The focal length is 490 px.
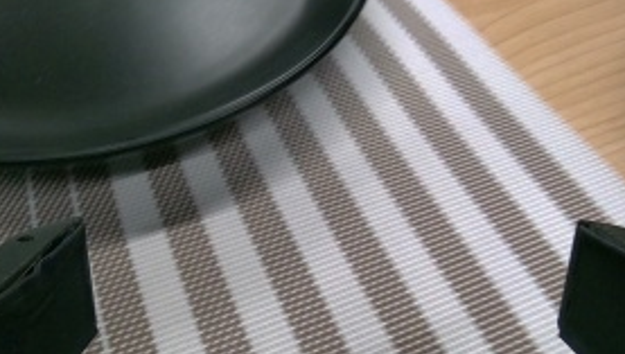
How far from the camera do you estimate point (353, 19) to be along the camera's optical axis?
0.529 feet

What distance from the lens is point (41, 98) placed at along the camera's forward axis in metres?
0.162

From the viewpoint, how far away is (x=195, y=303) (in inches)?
5.05

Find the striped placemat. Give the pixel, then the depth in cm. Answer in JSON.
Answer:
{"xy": [346, 219], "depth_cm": 14.7}

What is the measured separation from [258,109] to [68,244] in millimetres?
108

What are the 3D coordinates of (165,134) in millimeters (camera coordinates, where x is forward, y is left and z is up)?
(127, 39, 11)

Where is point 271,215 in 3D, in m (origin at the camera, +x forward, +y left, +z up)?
(0.147, 0.012, -0.012)

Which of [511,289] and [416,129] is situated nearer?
[511,289]

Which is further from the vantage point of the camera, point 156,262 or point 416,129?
point 416,129

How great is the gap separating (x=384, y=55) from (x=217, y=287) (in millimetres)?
113

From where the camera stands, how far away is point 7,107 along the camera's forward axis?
157 mm

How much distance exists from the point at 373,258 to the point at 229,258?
0.041 metres

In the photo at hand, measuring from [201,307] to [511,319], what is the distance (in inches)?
3.24

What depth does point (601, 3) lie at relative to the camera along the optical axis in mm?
222

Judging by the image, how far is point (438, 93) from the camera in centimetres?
18.2

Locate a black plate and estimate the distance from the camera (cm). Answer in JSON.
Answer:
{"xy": [75, 32], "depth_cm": 18.6}

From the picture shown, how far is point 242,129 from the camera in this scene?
16.7cm

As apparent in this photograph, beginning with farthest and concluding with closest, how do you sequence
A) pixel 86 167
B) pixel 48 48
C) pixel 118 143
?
pixel 48 48 > pixel 86 167 > pixel 118 143

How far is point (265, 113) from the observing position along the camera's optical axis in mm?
172
